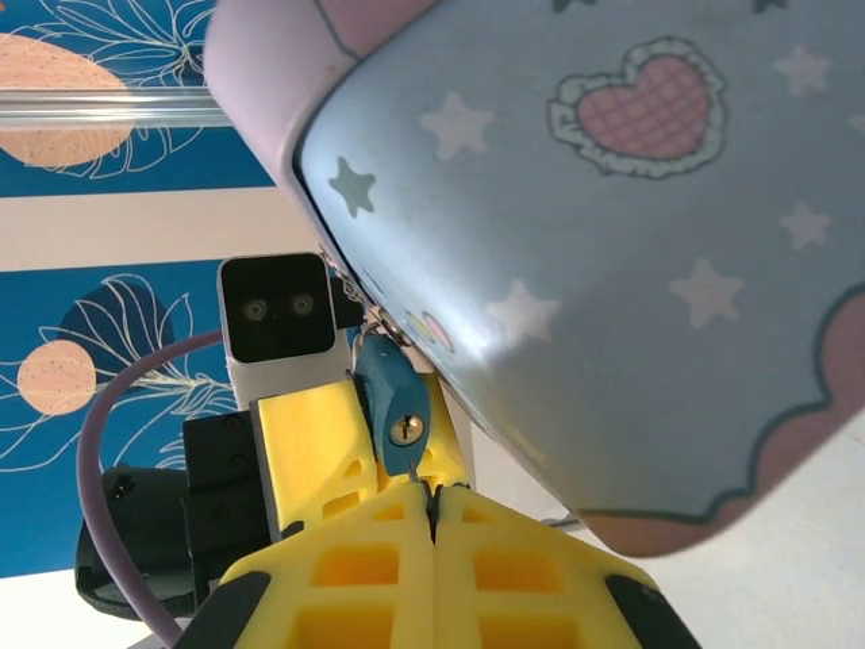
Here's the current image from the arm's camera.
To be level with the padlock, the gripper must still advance 1 inch.
